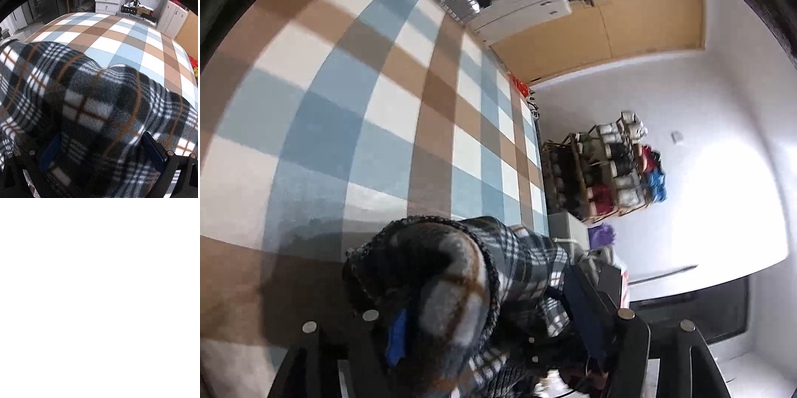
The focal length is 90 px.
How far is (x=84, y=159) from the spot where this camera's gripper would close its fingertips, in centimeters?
5.1

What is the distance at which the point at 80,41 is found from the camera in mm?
210

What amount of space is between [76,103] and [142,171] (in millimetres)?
108

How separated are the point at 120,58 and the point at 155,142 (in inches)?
6.88

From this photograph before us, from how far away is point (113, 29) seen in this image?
246 mm

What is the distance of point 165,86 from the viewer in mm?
166

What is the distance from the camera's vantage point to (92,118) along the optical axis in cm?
8.4

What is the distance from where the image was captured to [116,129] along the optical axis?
8.2cm

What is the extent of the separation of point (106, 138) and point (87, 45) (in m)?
0.212

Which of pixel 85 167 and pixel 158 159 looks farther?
pixel 85 167

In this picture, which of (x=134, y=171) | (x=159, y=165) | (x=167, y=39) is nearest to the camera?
(x=159, y=165)

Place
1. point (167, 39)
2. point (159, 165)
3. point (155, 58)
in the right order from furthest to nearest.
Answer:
point (167, 39), point (155, 58), point (159, 165)

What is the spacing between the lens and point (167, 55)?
0.689 ft

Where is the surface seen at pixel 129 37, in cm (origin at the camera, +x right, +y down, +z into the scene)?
(8.7, -18.5, 22.7)

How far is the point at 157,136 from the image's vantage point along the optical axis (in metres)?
0.095

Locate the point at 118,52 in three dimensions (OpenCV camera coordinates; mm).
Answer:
(45, -108, 196)

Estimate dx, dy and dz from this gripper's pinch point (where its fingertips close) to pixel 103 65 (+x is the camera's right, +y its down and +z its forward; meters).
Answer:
(0.002, -0.111, 0.051)

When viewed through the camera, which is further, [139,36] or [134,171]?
[139,36]

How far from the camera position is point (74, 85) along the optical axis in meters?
0.089

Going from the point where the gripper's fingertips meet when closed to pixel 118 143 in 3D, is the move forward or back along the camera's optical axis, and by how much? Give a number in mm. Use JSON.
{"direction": "back", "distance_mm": 46}

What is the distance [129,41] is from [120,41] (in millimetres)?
30

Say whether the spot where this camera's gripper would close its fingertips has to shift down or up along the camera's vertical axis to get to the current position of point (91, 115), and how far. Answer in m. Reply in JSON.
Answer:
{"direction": "up", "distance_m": 0.030}

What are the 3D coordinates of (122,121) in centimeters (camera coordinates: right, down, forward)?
(2.1, 2.0, 8.2)

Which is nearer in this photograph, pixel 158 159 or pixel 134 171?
pixel 158 159

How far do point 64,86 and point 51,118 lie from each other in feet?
0.136

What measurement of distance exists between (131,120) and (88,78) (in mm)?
56

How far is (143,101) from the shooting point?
8.4cm
